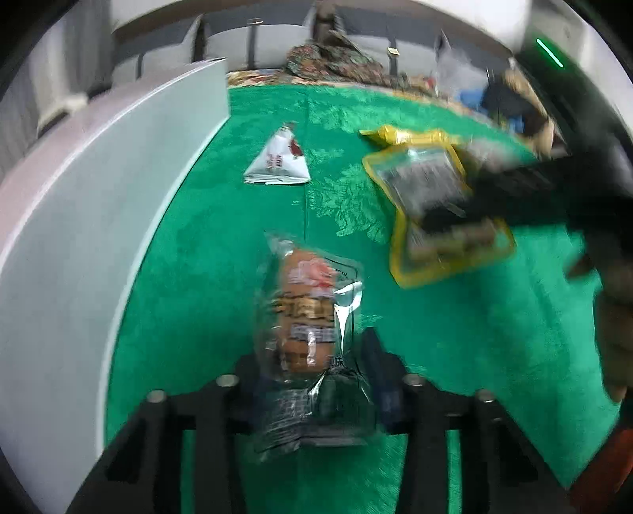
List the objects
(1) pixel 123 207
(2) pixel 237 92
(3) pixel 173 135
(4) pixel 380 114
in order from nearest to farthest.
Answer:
(1) pixel 123 207 → (3) pixel 173 135 → (4) pixel 380 114 → (2) pixel 237 92

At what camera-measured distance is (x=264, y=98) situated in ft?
1.158

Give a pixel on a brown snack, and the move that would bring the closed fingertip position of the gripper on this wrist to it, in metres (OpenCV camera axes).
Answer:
(308, 317), offset (-0.004, -0.016, -0.034)

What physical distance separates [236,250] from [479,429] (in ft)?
0.549

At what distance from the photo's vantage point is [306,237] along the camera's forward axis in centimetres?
17.4

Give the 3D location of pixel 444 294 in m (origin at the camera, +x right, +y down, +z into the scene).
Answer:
(0.089, 0.016, 0.156)

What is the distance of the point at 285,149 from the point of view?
189 mm

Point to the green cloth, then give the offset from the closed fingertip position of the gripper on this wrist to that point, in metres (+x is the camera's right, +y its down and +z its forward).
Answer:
[198, 257], offset (-0.085, -0.044, 0.026)

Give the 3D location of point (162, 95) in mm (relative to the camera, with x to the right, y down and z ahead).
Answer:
(-126, -141, 125)

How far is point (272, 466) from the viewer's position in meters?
0.092

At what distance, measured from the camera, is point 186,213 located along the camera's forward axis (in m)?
0.180

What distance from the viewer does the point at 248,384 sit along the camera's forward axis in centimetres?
7.9

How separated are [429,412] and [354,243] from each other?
131 millimetres

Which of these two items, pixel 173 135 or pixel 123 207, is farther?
pixel 173 135

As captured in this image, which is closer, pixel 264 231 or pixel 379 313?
pixel 379 313

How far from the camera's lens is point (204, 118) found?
219 millimetres

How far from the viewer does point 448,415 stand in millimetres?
63

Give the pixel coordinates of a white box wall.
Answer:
[99, 205]

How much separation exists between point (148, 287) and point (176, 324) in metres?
0.040

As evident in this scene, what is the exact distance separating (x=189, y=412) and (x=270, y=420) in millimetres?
31
